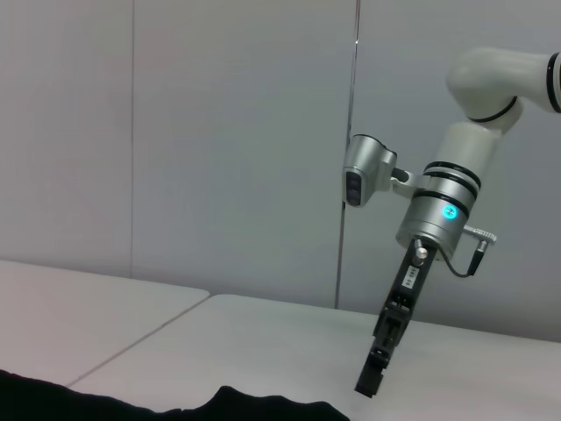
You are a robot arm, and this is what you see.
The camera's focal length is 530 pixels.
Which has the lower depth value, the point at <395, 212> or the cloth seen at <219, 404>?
cloth seen at <219, 404>
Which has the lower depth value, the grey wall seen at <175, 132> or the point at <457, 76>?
point at <457, 76>
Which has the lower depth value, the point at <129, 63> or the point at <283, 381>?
point at <283, 381>
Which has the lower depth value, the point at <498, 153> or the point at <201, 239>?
point at <498, 153>
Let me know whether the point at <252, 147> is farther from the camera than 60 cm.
Yes
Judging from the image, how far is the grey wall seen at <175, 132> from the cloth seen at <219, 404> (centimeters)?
50.5
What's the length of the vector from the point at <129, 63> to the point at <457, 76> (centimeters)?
57.0
